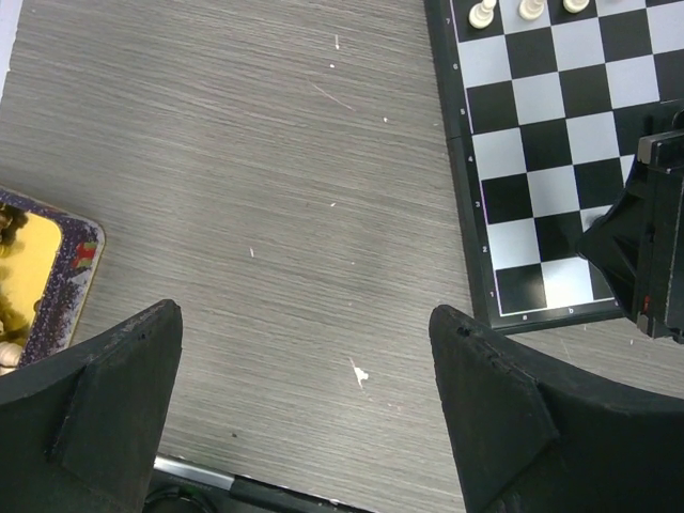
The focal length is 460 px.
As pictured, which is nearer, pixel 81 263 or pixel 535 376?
pixel 535 376

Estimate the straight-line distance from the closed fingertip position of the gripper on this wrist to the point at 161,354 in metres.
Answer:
0.04

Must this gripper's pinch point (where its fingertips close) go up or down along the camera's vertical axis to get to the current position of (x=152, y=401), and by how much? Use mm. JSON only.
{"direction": "down", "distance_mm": 20}

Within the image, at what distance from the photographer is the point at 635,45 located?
32.4cm

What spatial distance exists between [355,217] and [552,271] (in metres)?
0.14

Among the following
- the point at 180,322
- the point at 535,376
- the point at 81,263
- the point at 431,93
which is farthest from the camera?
the point at 431,93

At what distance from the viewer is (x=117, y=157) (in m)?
0.34

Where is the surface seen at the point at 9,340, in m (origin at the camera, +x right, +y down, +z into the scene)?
(-0.257, 0.065, 0.336)

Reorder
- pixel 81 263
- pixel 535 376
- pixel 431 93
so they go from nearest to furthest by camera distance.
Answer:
pixel 535 376
pixel 81 263
pixel 431 93

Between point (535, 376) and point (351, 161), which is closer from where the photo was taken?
point (535, 376)

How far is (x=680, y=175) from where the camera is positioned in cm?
17.4

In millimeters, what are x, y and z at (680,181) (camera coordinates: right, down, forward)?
(122, -27, 175)

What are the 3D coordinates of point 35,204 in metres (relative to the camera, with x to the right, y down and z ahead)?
(-0.207, -0.035, 0.298)

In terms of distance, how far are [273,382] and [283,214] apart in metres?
0.13

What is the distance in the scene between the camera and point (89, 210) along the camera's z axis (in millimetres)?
340

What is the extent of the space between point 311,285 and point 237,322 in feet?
0.20

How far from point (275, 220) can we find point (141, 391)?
23.8 cm

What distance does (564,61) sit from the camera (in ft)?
1.06

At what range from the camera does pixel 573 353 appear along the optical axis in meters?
0.34

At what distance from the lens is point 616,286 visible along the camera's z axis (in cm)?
25.1

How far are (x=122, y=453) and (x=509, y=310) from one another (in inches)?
11.09

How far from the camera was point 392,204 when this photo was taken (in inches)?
13.47

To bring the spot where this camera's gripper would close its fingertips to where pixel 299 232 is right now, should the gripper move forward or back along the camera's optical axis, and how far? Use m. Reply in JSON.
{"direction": "forward", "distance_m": 0.193}

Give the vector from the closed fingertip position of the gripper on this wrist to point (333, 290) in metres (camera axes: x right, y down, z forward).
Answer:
(0.006, 0.006, 0.194)

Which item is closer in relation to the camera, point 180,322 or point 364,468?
point 180,322

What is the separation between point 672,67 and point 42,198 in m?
0.46

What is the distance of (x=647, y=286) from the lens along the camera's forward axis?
8.15 inches
